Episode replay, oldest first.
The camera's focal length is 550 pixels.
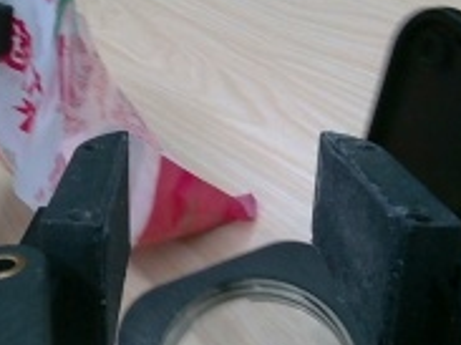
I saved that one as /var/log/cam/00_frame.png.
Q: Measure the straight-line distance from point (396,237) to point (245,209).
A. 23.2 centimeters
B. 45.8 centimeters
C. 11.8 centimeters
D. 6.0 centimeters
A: A
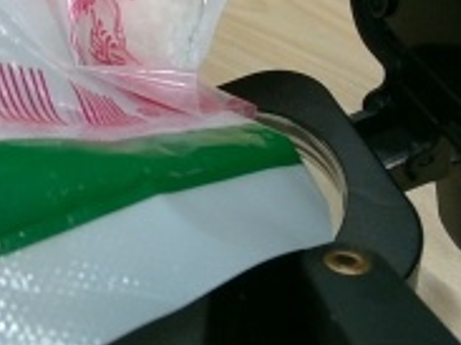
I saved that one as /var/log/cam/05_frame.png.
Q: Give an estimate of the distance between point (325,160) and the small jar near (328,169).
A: 0.2 centimeters.
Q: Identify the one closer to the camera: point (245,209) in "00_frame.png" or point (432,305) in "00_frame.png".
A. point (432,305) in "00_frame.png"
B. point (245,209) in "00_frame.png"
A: A
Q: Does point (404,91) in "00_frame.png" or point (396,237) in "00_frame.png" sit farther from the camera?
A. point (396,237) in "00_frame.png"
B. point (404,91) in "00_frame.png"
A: B
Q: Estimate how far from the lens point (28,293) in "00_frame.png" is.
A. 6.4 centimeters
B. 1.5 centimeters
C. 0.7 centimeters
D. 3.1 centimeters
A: A
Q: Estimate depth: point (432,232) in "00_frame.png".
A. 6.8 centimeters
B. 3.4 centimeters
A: A
